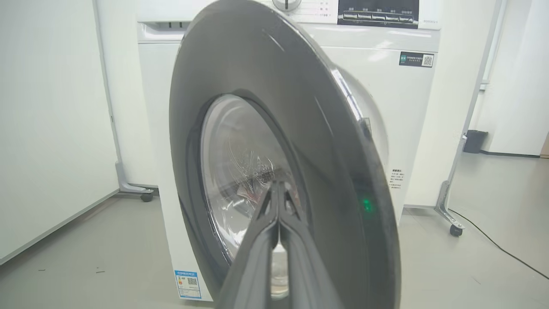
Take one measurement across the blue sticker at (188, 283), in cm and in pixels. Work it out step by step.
Real size ≈ 6.1 cm
Endpoints: (177, 286), (198, 282)
Apparent size = √((198 - 177)² + (286 - 282)²) = 21 px
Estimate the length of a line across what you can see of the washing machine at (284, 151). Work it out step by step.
Real size ≈ 53.9 cm
Endpoints: (153, 144), (414, 158)
Apparent size = √((414 - 153)² + (158 - 144)²) = 261 px
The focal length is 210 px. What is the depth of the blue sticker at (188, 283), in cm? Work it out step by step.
Depth = focal length × real size / apparent size = 210 × 6.1 / 21 = 61.0 cm
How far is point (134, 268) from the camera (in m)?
0.624
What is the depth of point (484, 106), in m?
2.589
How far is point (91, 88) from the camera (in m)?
0.814
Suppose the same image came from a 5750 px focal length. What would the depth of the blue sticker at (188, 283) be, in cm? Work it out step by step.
Depth = focal length × real size / apparent size = 5750 × 6.1 / 21 = 1670.2 cm
